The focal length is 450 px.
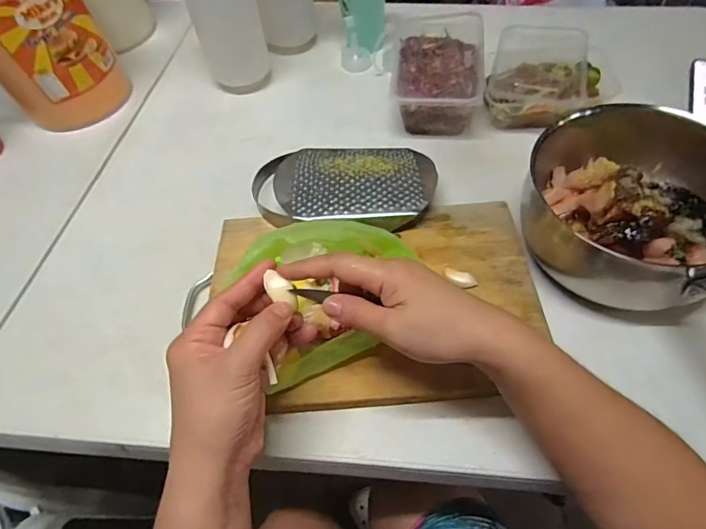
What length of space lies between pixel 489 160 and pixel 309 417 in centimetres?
37.4

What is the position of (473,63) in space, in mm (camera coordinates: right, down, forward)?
(156, -260, 573)

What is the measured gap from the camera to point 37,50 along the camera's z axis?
0.561 m

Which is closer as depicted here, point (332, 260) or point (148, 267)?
point (332, 260)

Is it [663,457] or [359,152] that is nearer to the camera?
[663,457]

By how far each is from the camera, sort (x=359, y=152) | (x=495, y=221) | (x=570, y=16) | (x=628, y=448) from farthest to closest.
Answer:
(x=570, y=16)
(x=359, y=152)
(x=495, y=221)
(x=628, y=448)

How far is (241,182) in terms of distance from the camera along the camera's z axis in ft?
1.892

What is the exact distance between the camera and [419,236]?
1.569 ft

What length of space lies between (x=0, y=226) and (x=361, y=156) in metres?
0.409

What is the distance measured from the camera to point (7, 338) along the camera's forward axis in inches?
18.13

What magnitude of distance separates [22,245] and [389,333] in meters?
0.463

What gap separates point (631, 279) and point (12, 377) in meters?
0.563

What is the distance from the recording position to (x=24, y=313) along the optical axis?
1.558 ft

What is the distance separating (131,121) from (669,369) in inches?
27.52

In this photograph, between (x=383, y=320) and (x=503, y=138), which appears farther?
(x=503, y=138)

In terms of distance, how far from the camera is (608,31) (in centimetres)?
72.4

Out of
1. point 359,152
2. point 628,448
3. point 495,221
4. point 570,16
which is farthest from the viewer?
point 570,16

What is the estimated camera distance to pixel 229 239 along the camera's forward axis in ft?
1.636

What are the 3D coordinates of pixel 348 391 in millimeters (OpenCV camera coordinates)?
(-3, 108, 386)

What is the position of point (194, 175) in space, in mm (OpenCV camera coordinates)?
(-197, -111, 583)

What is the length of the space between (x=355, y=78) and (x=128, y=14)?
36.9 centimetres

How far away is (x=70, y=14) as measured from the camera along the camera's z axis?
22.49 inches

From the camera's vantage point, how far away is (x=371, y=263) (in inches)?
11.98
